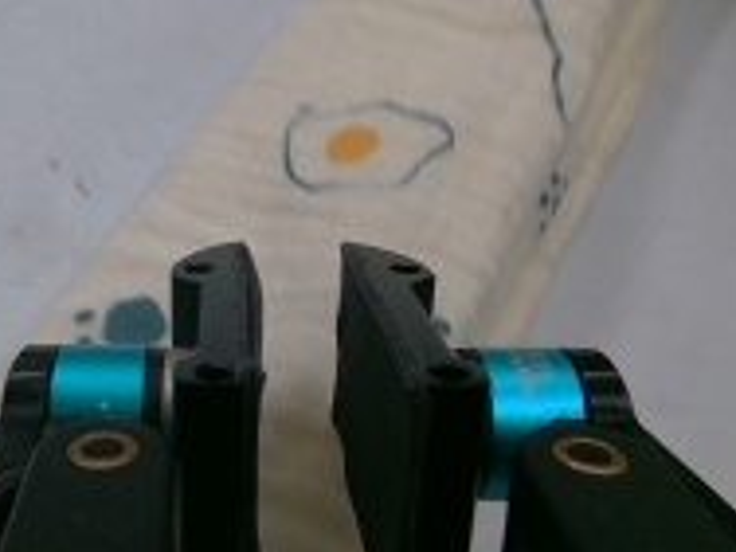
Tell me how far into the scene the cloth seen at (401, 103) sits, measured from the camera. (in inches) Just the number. 6.7
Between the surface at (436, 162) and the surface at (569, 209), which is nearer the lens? surface at (436, 162)
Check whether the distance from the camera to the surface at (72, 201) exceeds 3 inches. Yep.
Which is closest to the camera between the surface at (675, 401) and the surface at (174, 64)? surface at (675, 401)
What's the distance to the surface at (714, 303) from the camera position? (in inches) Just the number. 7.4
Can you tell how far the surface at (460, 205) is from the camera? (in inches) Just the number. 6.0
